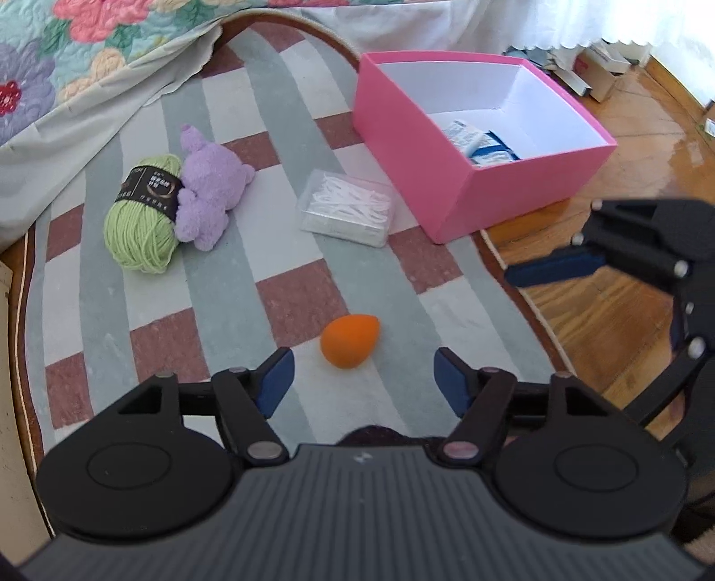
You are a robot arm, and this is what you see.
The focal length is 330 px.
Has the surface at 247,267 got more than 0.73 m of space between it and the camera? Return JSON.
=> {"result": false}
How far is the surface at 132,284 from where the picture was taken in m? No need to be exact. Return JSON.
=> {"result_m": 0.28}
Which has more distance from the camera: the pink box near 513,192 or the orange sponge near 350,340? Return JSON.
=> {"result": "pink box"}
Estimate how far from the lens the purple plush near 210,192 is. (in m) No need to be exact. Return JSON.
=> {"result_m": 0.28}
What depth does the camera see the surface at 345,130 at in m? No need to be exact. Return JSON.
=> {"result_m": 0.40}
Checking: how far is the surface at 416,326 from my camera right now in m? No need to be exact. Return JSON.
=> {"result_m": 0.29}
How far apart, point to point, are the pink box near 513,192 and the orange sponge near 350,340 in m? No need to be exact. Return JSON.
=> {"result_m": 0.21}
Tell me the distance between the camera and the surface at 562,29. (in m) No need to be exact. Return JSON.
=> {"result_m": 0.37}
